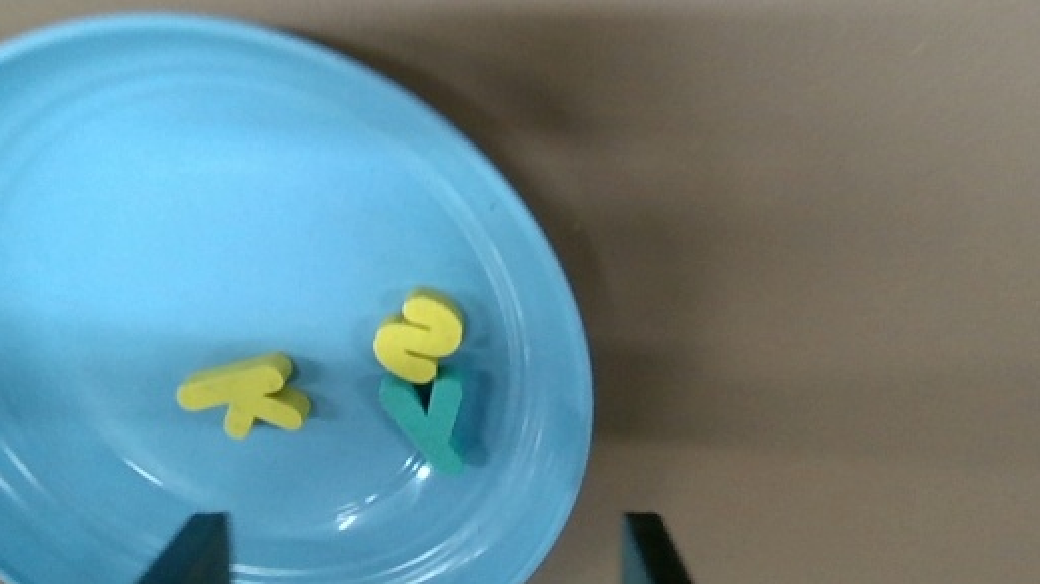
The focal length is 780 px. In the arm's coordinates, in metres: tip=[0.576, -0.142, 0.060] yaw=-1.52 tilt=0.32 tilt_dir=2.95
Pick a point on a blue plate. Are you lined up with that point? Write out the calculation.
Blue plate: at (123, 205)
Spot straight below the gripper: (452, 400)
Gap right in the image ≈ -0.084 m
Gap up in the image ≈ 0.054 m
Image right, in the arm's axes = (cos(yaw), sin(yaw)) = (cos(-1.52), sin(-1.52)) = (0.051, -0.999)
Image up, in the arm's axes = (-sin(yaw), cos(yaw)) = (0.999, 0.051)
Move = gap right · image right + gap up · image up = -0.084 · (0.051, -0.999) + 0.054 · (0.999, 0.051) = (0.050, 0.087) m
Goal = tip + move = (0.576, -0.142) + (0.050, 0.087) = (0.626, -0.055) m
Distance to move = √(0.050² + 0.087²) = 0.100 m
Lined up (within 0.02 m)? 0.100 ≥ 0.02, so no
